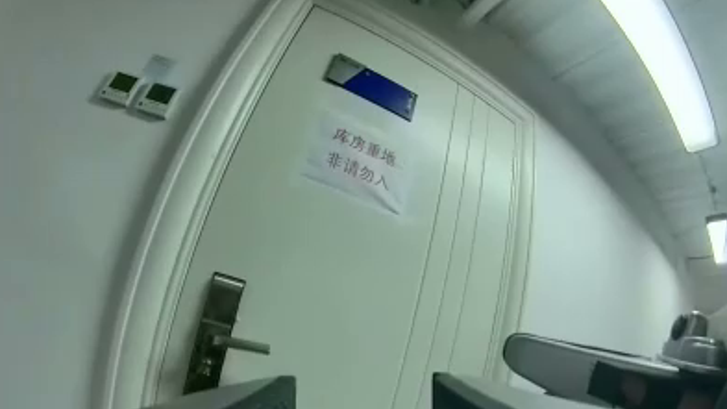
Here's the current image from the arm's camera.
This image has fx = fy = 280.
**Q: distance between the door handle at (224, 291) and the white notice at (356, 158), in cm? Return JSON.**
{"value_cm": 46.4}

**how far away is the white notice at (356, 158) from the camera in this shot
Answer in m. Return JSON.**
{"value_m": 0.727}

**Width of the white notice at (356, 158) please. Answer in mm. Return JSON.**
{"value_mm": 295}

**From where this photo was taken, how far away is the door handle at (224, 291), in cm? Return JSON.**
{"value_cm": 55.7}

